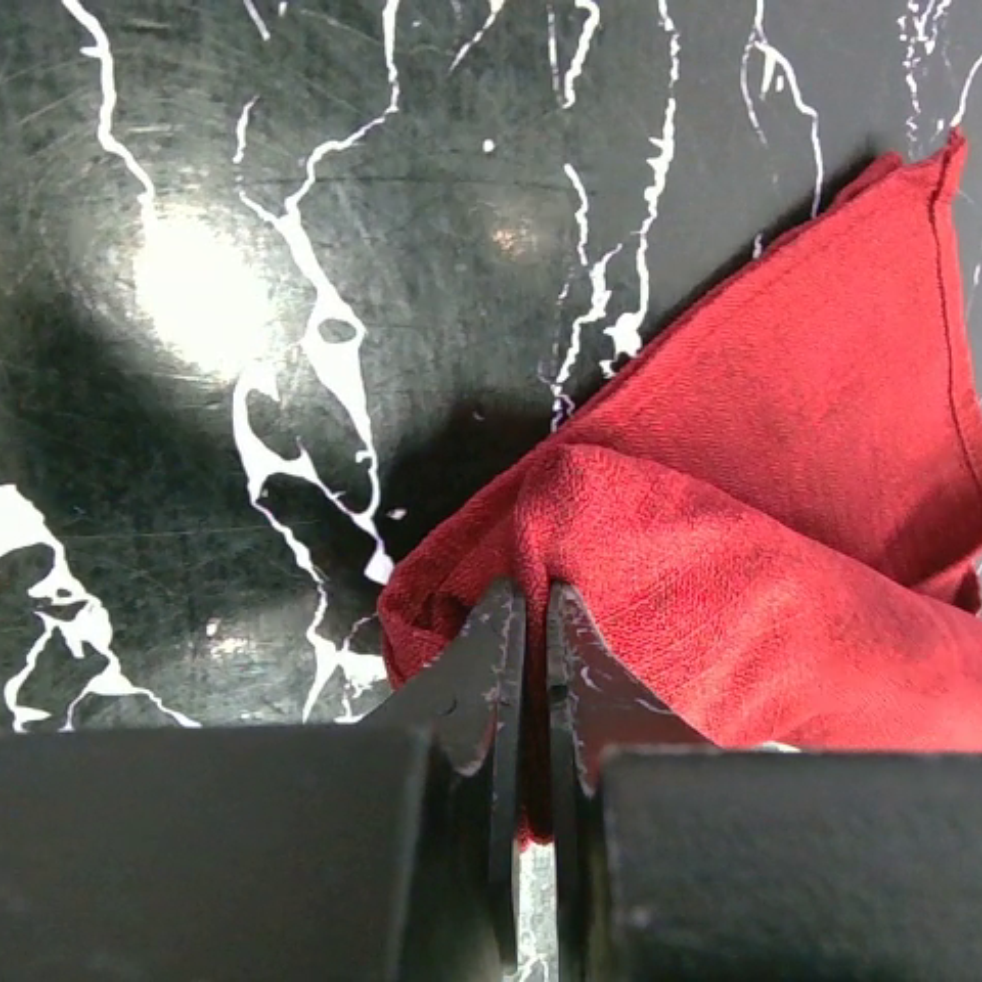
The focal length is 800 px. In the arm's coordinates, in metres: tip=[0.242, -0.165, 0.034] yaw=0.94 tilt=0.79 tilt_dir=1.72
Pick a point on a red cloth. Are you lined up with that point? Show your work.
Red cloth: pixel (802, 612)
Where the gripper would land if lowered vertically: (470, 553)
Offset right in the image ≈ 0.065 m
Offset up in the image ≈ -0.017 m
Image right, in the arm's axes = (cos(yaw), sin(yaw)) = (cos(0.94), sin(0.94)) = (0.590, 0.808)
Image up, in the arm's axes = (-sin(yaw), cos(yaw)) = (-0.808, 0.590)
Move = offset right · image right + offset up · image up = 0.065 · (0.590, 0.808) + (-0.017) · (-0.808, 0.590) = (0.052, 0.042) m
New position = tip + move = (0.242, -0.165) + (0.052, 0.042) = (0.294, -0.123) m
Distance to move = √(0.052² + 0.042²) = 0.067 m
Lined up (within 0.02 m)? 0.067 ≥ 0.02, so no
